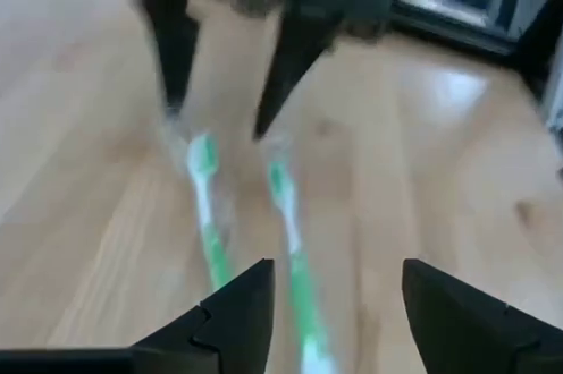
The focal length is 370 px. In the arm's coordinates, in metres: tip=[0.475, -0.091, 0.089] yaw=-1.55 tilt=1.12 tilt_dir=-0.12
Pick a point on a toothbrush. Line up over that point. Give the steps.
Toothbrush: at (319, 372)
Going straight down, the gripper lands at: (275, 371)
Error right in the image: about 0.022 m
Error up in the image: about 0.001 m
Image right, in the arm's axes = (cos(yaw), sin(yaw)) = (cos(-1.55), sin(-1.55)) = (0.021, -1.000)
Image up, in the arm's axes = (-sin(yaw), cos(yaw)) = (1.000, 0.021)
Move = error right * image right + error up * image up = 0.022 * (0.021, -1.000) + 0.001 * (1.000, 0.021) = (0.001, -0.022) m
New position = tip + move = (0.475, -0.091) + (0.001, -0.022) = (0.476, -0.113) m
Length of the move = sqrt(0.001^2 + (-0.022)^2) = 0.022 m
Lined up to begin with (within 0.02 m)? 0.022 >= 0.02, so no
